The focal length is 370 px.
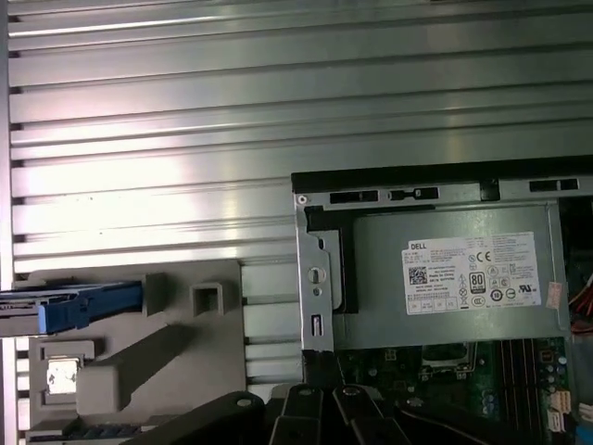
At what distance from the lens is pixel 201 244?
374mm

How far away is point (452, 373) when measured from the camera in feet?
1.117

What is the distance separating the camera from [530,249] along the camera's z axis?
0.210 meters

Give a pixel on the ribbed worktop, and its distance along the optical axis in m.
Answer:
(279,139), 0.378 m

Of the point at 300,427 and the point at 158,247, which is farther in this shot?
the point at 158,247

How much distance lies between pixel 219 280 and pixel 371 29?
11.99 inches

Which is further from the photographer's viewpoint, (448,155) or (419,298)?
(448,155)

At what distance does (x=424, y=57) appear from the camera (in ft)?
1.244

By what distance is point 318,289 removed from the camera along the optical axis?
198mm

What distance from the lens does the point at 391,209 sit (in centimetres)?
20.9

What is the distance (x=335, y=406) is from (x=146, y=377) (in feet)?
0.717

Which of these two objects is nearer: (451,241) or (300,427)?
(300,427)

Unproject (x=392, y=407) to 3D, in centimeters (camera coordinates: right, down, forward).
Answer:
(2.8, 5.3, 10.8)

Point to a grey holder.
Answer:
[177,344]

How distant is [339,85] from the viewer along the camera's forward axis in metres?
0.380

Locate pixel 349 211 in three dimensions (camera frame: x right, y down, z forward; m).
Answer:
(0.030, -0.009, 0.206)

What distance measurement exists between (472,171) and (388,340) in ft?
0.349

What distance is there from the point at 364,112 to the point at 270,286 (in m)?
0.202

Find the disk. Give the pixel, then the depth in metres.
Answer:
(88, 311), 0.249 metres

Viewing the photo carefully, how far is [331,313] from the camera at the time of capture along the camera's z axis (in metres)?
0.197
